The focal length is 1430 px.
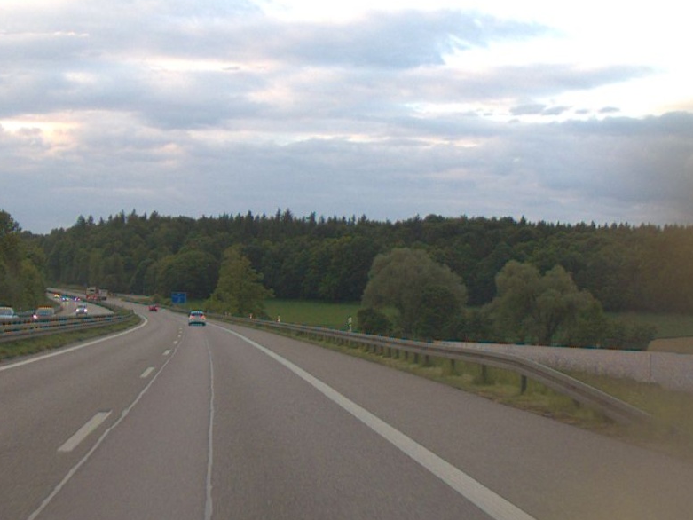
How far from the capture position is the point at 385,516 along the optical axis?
10.7 metres

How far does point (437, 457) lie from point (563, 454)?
1504 mm

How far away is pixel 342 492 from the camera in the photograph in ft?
39.7

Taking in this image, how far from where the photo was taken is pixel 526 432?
61.1 feet

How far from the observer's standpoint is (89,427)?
1842 centimetres

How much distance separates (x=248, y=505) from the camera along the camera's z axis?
1123 centimetres

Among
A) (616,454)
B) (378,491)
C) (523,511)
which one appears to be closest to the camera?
(523,511)

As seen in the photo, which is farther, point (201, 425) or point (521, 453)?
point (201, 425)

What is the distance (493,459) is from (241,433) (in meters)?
3.91

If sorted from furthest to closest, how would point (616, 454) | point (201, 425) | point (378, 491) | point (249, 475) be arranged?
1. point (201, 425)
2. point (616, 454)
3. point (249, 475)
4. point (378, 491)

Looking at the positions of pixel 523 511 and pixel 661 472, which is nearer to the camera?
pixel 523 511

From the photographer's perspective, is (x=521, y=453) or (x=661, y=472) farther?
(x=521, y=453)

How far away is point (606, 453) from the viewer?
15.7 metres

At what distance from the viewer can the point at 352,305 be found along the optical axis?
5988 cm

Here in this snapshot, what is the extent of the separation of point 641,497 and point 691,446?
4.51 m

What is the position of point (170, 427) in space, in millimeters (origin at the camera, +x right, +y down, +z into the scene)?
(-2296, 2094, 18593)

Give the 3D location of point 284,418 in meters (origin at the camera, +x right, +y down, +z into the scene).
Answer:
(-0.89, 2.17, 20.46)

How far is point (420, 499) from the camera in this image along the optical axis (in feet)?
39.1

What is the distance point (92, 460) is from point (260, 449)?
2160mm

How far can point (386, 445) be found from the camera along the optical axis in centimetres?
1649

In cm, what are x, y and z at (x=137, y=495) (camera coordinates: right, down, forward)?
(-173, 185, 1167)

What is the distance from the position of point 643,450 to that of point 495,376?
14.9m

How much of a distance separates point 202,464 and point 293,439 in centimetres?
304
